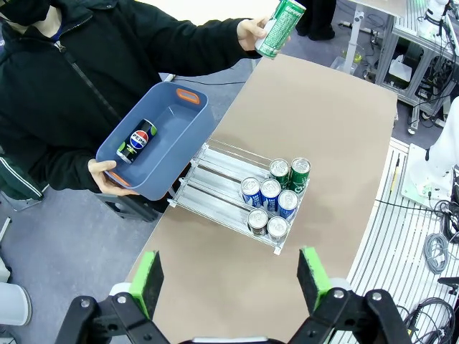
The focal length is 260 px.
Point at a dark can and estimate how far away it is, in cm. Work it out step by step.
Position in the image: (130, 150)
Edge pixels: (129, 135), (144, 147)
Size in the image = sqrt((144 - 129)**2 + (147 - 135)**2) = 19 px
True size ~ 4.9 cm
Distance = focal length * true size / size in the image = 260 * 4.9 / 19 = 67.1 cm
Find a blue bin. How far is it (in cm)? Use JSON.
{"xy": [177, 109], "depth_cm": 70.8}
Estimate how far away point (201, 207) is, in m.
0.80
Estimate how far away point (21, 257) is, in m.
1.78
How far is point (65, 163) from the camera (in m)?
0.59
